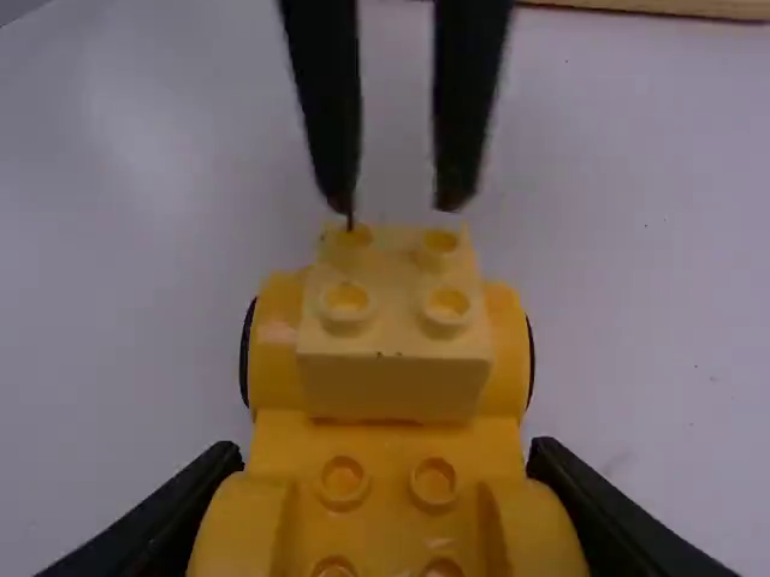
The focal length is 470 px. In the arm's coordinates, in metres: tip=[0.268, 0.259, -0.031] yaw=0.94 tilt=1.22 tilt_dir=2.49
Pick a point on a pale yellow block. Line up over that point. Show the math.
Pale yellow block: at (395, 384)
Spot straight below the gripper: (389, 466)
Error right in the image ≈ 0.000 m
Error up in the image ≈ 0.005 m
Image right, in the arm's axes = (cos(yaw), sin(yaw)) = (cos(0.94), sin(0.94)) = (0.590, 0.808)
Image up, in the arm's axes = (-sin(yaw), cos(yaw)) = (-0.808, 0.590)
Move = error right · image right + error up · image up = 0.000 · (0.590, 0.808) + 0.005 · (-0.808, 0.590) = (-0.004, 0.003) m
New position = tip + move = (0.268, 0.259) + (-0.004, 0.003) = (0.264, 0.262) m
Distance to move = √((-0.004)² + 0.003²) = 0.005 m
Lined up to begin with (within 0.02 m)? 0.005 < 0.02, so yes
